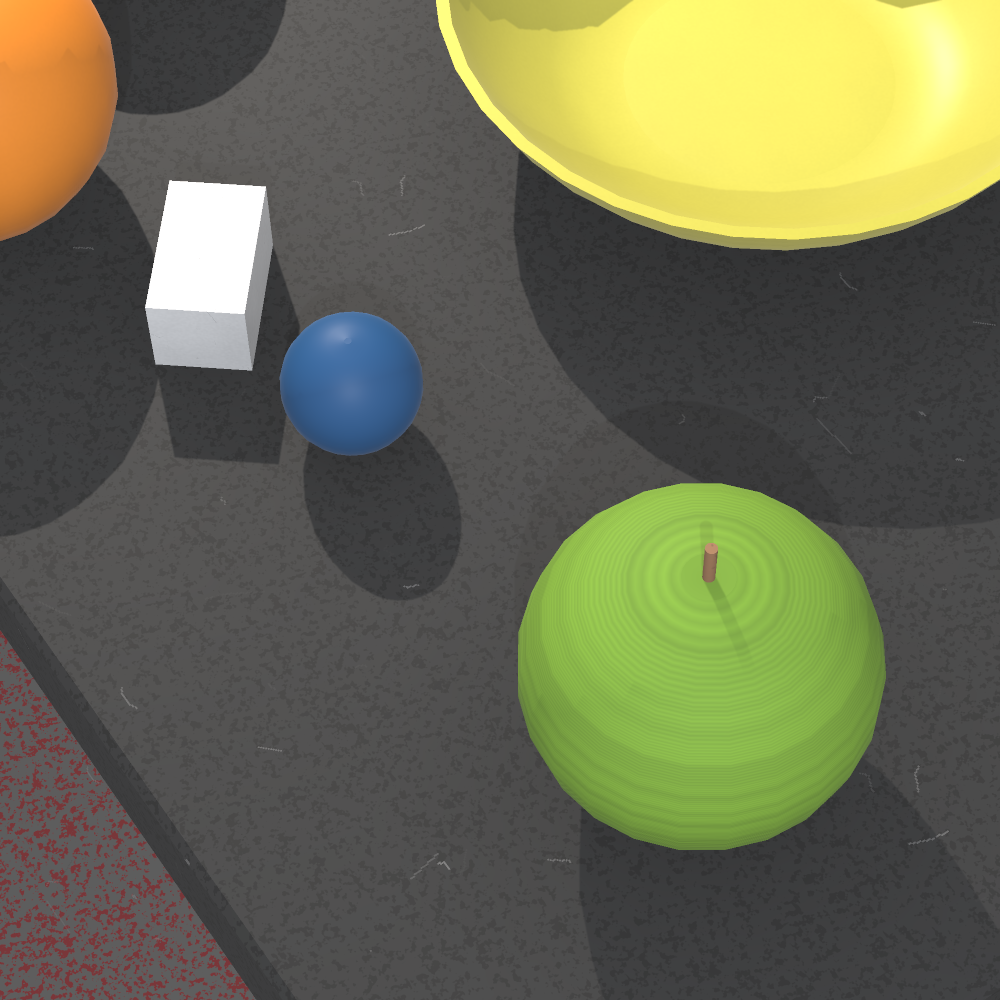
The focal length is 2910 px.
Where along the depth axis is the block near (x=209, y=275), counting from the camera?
652 millimeters
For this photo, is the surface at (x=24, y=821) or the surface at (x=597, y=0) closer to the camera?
The surface at (x=597, y=0)
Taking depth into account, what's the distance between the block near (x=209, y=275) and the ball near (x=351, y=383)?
49 millimeters
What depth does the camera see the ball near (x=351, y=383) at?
626 millimeters
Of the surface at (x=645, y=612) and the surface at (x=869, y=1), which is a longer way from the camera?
The surface at (x=869, y=1)
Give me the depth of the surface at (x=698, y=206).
681 millimeters
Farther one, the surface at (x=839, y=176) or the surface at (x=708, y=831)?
The surface at (x=839, y=176)
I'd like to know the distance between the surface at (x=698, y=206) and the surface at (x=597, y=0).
68 millimeters
